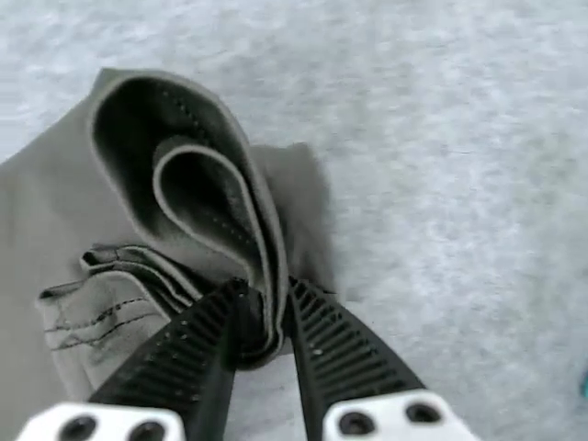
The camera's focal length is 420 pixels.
For this image, is pixel (78, 416) less than 0.2 m away from the camera? Reply YES or NO. YES
What's the camera's distance to pixel (253, 20)? Answer in metres. 0.245 m
Camera-to-pixel (521, 392) range? Answer in metres. 0.256 m
farther from camera: pixel (142, 357) than pixel (457, 83)? Reply YES or NO. NO
How far away from the viewer does pixel (480, 36) sit? Answer in metres. 0.275 m
Is pixel (574, 317) at less than 0.1 m from the camera? Reply YES or NO. NO
